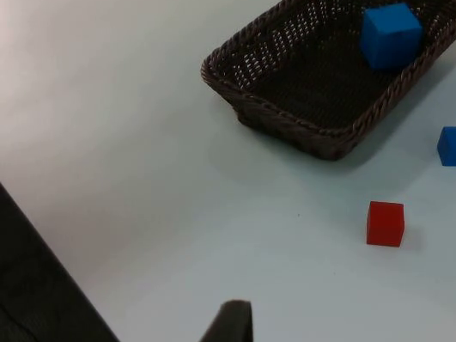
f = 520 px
Estimate the small blue cube at pixel 392,29's real width, not how big it looks in the image. [cm] -> Somewhere near 7.4 centimetres.
Report the depth value at the small blue cube at pixel 392,29. [cm] -> The small blue cube at pixel 392,29 sits about 57.8 centimetres away.
Estimate how far the small blue cube at pixel 392,29 lies from the basket at pixel 296,80 in the physical scene. [cm] -> That's roughly 11.8 centimetres.
